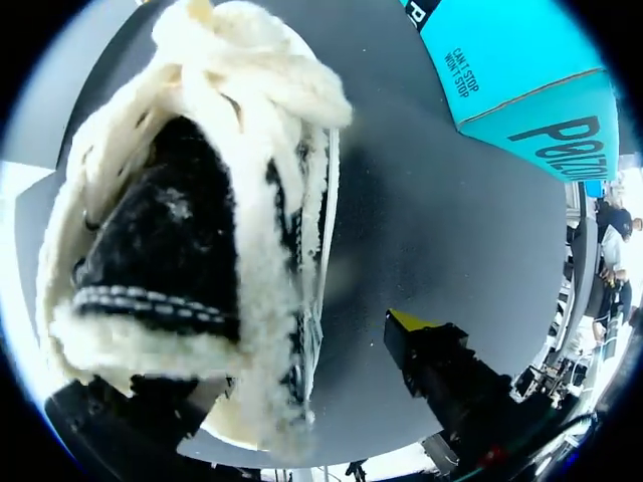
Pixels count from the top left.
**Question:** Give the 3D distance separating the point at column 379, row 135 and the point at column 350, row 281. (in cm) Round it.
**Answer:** 10cm

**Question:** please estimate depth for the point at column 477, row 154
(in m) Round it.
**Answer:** 0.14m

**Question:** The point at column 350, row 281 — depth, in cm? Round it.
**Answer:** 13cm

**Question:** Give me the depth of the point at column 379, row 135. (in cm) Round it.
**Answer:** 12cm

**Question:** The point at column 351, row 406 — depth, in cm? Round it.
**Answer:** 14cm

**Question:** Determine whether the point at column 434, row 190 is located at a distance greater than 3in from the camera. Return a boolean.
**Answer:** true

